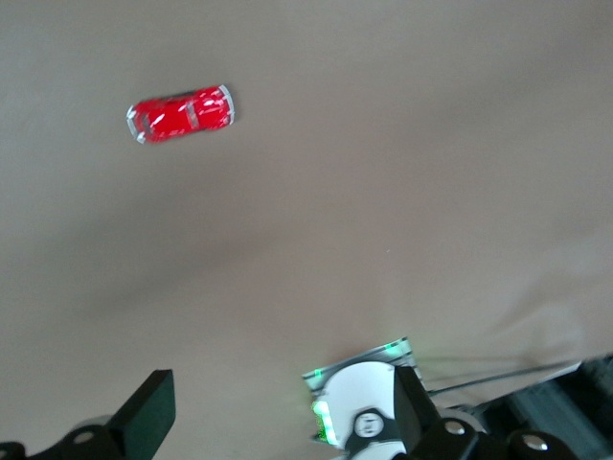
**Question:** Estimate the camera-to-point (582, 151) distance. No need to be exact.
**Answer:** Roughly 0.50 m from the viewpoint.

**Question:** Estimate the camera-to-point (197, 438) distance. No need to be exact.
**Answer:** Roughly 0.65 m from the viewpoint.

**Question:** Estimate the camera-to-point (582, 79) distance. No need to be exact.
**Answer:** Roughly 0.45 m from the viewpoint.

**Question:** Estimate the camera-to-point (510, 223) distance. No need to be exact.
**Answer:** Roughly 0.54 m from the viewpoint.

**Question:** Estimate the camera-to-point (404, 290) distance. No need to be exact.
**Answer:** Roughly 0.57 m from the viewpoint.

